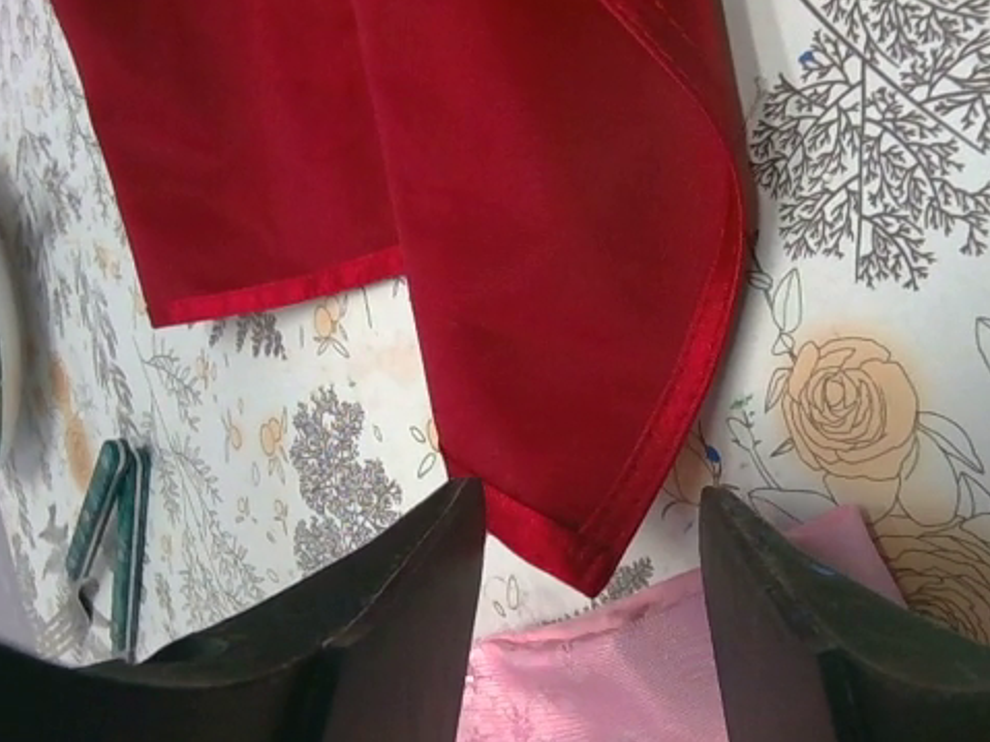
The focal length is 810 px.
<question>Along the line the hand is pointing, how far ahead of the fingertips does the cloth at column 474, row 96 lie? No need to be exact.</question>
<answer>7 cm.</answer>
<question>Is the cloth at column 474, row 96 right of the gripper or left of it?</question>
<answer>Left.</answer>
